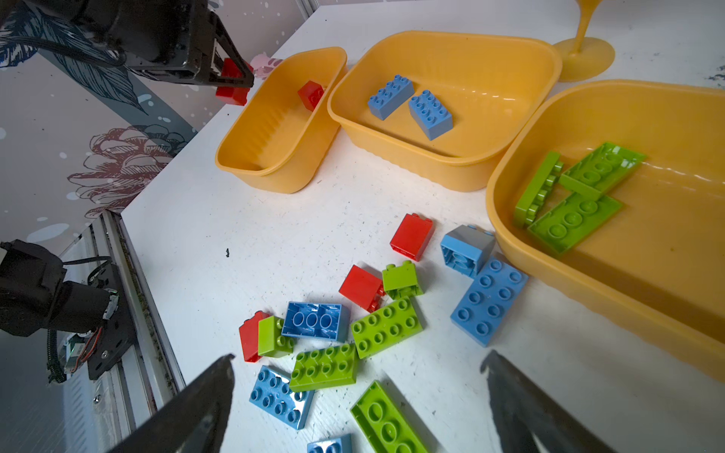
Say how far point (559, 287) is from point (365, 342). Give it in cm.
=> approx. 16.2cm
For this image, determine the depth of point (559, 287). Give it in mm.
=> approx. 194mm
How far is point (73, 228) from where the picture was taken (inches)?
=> approx. 23.0in
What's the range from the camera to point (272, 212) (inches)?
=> approx. 15.1in
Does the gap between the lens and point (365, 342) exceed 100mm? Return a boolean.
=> true
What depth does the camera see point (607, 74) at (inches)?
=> approx. 11.2in
